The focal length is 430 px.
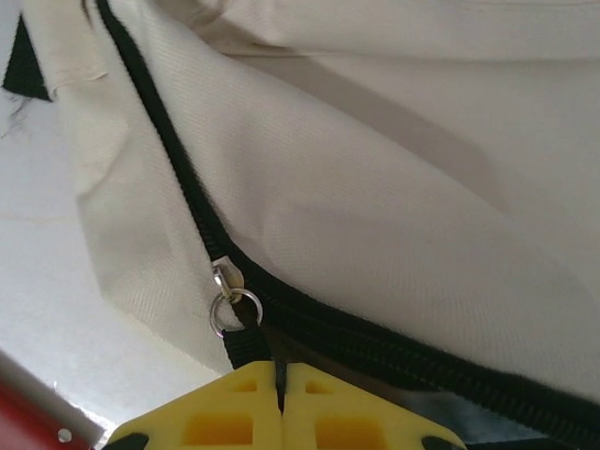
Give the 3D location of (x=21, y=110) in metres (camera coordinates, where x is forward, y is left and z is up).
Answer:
(0.191, 0.128, 0.053)

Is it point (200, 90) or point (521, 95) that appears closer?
point (200, 90)

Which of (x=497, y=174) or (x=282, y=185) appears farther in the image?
(x=497, y=174)

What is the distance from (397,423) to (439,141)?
0.556 feet

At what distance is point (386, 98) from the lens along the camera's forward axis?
21.0 centimetres

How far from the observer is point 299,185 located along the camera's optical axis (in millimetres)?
163

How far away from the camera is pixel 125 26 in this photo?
13.9 cm

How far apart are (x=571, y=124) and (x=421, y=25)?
0.090 metres

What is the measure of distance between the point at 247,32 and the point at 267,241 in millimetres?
103

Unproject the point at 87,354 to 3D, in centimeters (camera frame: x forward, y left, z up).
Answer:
(19.8, 10.1, -6.2)

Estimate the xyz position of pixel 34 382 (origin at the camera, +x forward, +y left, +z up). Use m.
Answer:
(0.193, 0.124, -0.074)

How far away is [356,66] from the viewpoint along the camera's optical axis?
20.9 centimetres

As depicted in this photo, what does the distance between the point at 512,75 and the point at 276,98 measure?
0.126 metres

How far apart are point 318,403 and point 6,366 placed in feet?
0.609

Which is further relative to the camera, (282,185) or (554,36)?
(554,36)

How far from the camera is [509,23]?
0.207 meters

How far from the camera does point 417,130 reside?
212mm

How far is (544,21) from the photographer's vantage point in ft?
0.688

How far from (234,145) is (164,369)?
0.395 feet

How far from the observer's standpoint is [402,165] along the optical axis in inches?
7.14

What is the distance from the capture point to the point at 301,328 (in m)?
0.126
